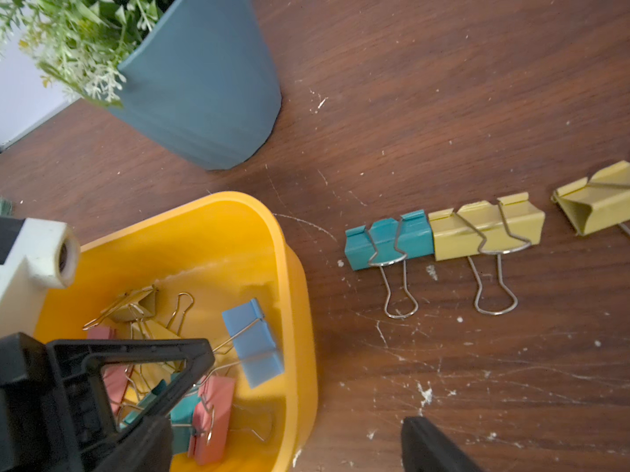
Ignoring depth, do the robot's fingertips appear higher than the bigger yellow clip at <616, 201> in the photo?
No.
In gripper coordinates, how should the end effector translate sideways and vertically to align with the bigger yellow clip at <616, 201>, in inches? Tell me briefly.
You'd move 6 inches to the right and 2 inches up.
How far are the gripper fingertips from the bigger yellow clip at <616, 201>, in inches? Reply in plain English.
Straight-line range from the fingertips to the bigger yellow clip at <616, 201>: 7 inches.
